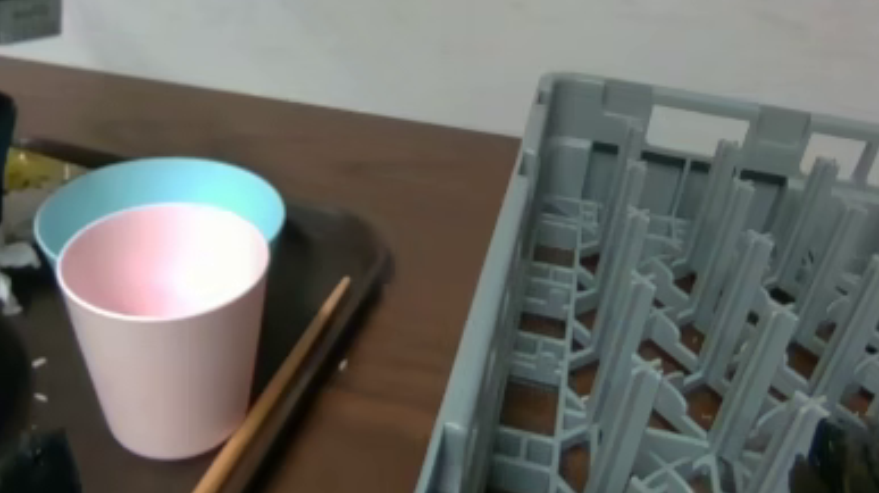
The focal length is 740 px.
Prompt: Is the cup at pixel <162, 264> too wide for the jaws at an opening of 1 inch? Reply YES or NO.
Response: YES

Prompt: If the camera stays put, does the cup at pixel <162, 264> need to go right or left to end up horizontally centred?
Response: right

